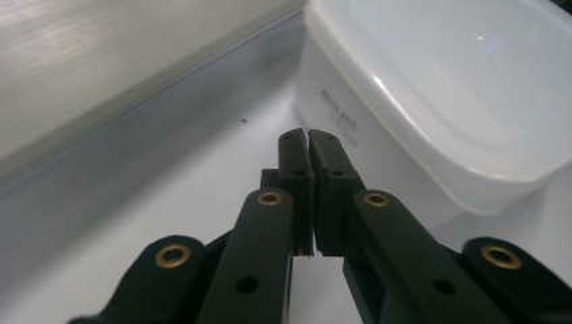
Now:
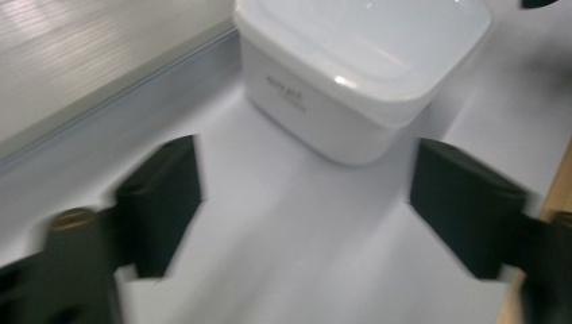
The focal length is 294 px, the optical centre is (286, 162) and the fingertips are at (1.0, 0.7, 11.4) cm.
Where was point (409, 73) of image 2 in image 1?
[506, 145]
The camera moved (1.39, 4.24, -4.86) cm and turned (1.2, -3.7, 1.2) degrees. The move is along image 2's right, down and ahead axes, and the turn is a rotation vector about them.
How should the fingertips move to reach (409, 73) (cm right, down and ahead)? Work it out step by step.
In image 1: (506, 145)
Lens distortion: small
Without the rotation = (506, 145) rotated by (-1.2, 3.7, -1.2) degrees = (537, 145)
Parallax in x = 537 − 409 = 128 px
Pixels from centre = 537 − 286 = 251 px
Depth = (focal length × move right − pixels from centre × move ahead) ÷ parallax = (294 × 1.39 − 251 × (-4.86)) ÷ 128 = (408.66 − (-1219.86)) ÷ 128 = 1628.52 ÷ 128 = 12.7 cm
Right of the camera = (x − centre x) × depth ÷ focal length = (409 − 286) × 12.7 ÷ 294 = 5.3 cm
Down from the camera = (y − centre y) × depth ÷ focal length = (73 − 162) × 12.7 ÷ 294 = -3.8 cm
Offset = (right, down, depth) − fingertips = (5.3, -3.8, 12.7) − (1.0, 0.7, 11.4) = (4.3, -4.5, 1.3) cm
Would closing now pinch that exact spot? no
